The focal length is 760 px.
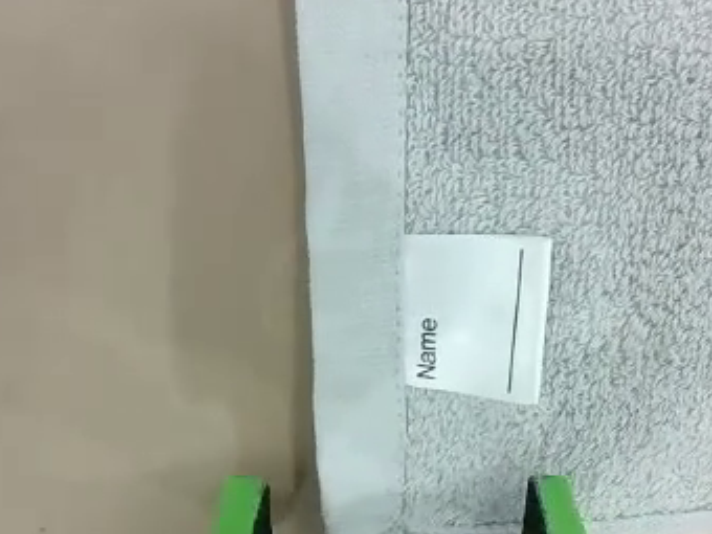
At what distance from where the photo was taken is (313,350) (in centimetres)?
14.3

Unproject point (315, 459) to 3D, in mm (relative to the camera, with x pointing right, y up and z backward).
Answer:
(-8, -39, -152)

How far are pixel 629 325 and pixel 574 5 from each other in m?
0.062

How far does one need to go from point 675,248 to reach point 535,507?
5.6 cm

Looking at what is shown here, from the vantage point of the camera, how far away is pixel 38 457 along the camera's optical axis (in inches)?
5.97

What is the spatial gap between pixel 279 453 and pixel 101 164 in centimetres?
6.7

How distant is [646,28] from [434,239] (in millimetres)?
54

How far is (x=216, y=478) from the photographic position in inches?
6.04

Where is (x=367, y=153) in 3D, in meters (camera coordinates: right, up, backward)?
(0.002, 0.020, -0.131)

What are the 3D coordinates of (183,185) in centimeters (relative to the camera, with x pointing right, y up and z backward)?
(-3.1, 1.5, -13.2)

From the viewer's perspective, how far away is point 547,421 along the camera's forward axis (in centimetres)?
14.9

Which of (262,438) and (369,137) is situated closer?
(369,137)

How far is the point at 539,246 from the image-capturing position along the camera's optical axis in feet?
0.448

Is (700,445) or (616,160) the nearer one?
(616,160)

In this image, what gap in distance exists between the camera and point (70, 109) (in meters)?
0.127

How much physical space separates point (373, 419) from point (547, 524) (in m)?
0.042

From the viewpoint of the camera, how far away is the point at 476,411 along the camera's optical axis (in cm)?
14.8

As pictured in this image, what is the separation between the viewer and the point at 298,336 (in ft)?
0.468

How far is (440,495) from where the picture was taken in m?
0.155

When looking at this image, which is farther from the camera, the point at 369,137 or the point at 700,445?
the point at 700,445

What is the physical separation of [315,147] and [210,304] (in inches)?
1.40
